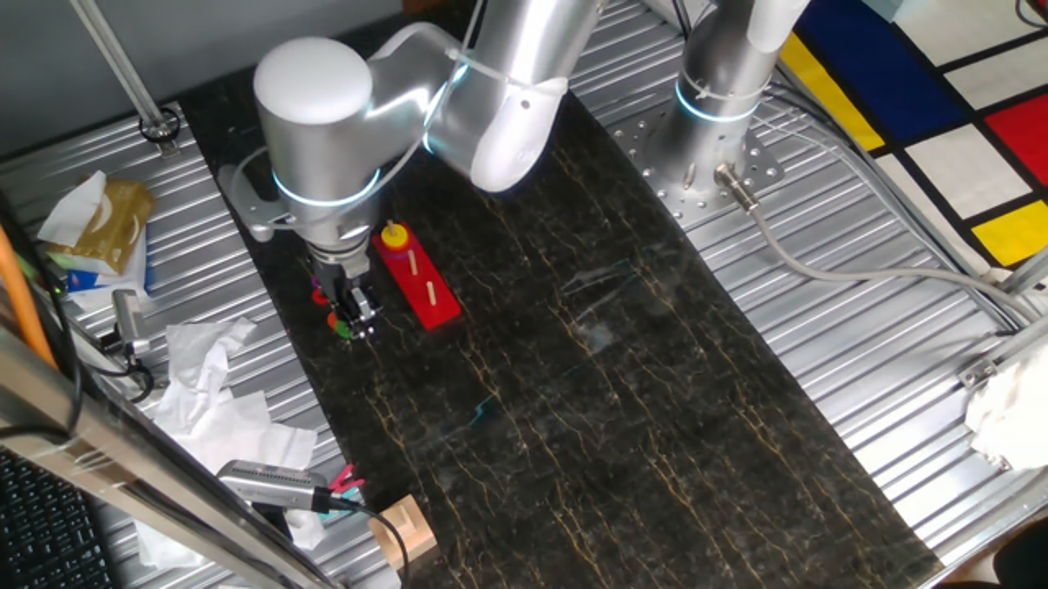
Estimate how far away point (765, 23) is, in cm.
90.9
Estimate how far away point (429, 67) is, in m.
0.668
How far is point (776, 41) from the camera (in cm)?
96.3
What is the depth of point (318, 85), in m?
0.588
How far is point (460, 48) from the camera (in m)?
0.700
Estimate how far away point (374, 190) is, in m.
0.755
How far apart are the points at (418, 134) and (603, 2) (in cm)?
20.1
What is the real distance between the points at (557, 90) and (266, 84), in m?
0.244
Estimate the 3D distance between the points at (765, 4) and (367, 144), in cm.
51.2
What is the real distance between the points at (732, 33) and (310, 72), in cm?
58.5
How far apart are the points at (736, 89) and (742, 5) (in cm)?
14.0
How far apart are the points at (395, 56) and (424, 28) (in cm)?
6.1
